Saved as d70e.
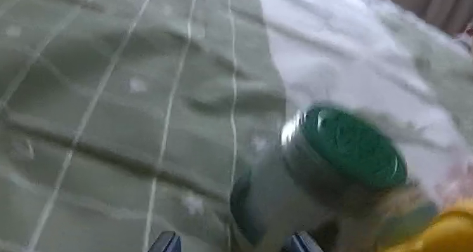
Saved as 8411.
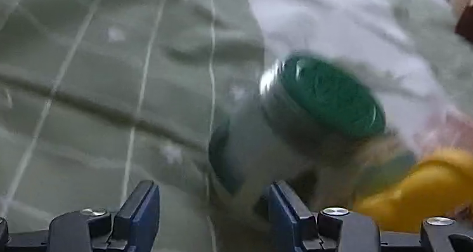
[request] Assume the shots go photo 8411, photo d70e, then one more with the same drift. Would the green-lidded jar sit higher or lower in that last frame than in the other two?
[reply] lower
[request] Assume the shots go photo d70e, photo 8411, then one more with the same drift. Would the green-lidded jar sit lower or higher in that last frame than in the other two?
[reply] higher
